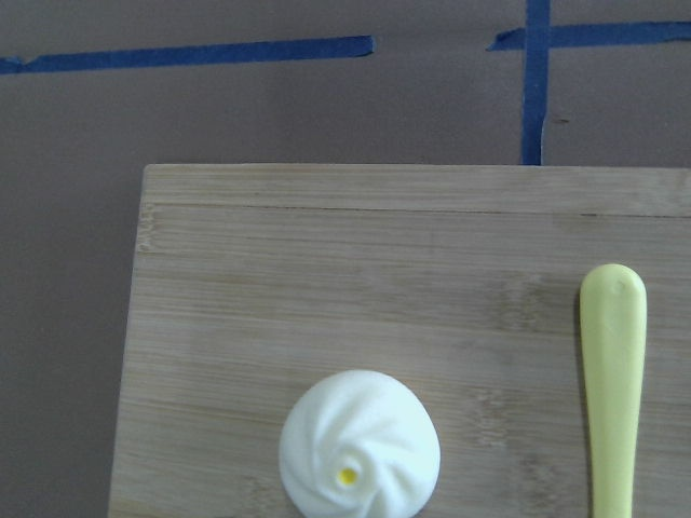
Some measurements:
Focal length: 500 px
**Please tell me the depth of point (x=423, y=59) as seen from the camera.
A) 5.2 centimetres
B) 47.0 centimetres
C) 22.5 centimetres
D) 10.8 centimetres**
C

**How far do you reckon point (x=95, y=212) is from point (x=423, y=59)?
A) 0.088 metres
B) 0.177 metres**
B

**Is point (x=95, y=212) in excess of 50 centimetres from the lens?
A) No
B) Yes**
A

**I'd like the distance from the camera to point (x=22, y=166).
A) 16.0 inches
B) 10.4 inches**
B

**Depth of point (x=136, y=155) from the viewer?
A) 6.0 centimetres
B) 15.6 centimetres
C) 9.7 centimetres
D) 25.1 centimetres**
D

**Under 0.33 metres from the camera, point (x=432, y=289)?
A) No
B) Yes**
B

